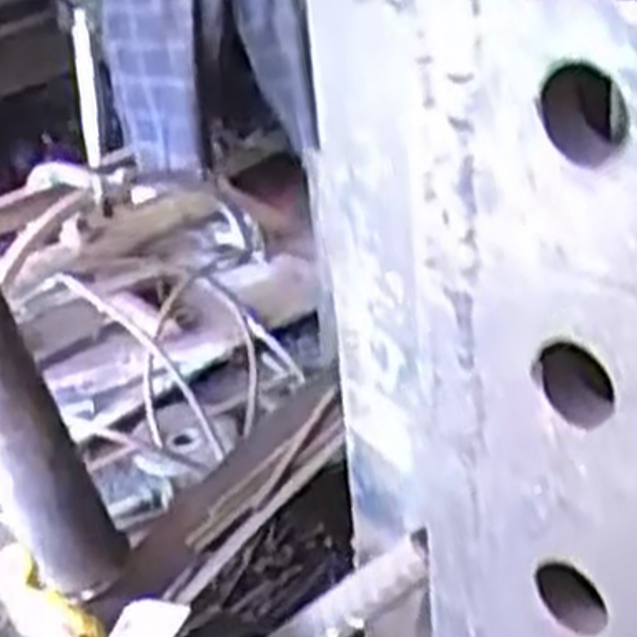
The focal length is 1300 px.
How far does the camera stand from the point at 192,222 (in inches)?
43.97

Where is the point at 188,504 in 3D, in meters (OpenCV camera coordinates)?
(-0.080, 0.115, 0.816)

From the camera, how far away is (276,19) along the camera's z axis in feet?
7.725

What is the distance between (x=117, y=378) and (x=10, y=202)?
17.1 centimetres

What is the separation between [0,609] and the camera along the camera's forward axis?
1.898 feet

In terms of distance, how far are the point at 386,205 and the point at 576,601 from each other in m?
0.198

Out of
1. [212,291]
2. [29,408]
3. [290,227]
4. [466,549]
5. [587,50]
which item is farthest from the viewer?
[290,227]

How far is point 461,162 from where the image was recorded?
0.418 metres

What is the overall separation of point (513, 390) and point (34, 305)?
60.6 centimetres

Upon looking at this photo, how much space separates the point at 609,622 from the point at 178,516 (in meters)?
0.400

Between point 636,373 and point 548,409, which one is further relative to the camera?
point 548,409

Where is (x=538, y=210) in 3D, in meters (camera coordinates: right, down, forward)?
(0.068, -0.034, 0.400)

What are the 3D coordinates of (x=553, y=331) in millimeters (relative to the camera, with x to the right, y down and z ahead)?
(75, 4, 412)

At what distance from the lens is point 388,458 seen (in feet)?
2.152

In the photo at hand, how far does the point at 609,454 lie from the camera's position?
419mm

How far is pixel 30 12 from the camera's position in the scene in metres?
2.535

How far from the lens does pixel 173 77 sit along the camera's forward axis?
196.3cm

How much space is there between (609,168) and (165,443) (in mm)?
600

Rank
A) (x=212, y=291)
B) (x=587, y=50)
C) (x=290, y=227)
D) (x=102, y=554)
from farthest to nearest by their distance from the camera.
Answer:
(x=290, y=227) → (x=212, y=291) → (x=102, y=554) → (x=587, y=50)

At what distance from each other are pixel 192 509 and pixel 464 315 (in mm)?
411

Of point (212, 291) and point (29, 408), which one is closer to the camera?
point (29, 408)

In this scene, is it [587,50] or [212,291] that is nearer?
[587,50]

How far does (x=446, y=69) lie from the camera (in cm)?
40.0
